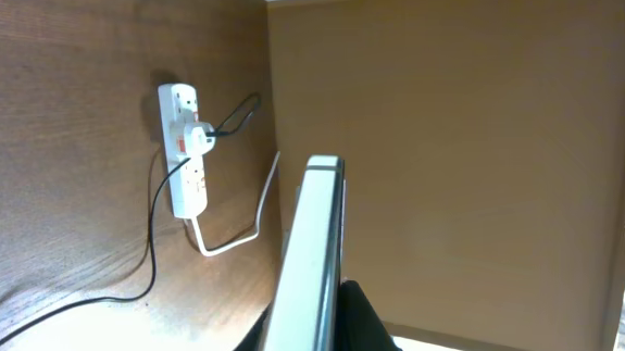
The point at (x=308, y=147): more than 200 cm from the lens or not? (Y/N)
N
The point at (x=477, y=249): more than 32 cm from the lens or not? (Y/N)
Y
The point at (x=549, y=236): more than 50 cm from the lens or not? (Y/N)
Y
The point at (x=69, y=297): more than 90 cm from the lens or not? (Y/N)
N
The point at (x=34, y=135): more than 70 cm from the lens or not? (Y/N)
N
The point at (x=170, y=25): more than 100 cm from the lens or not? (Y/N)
N
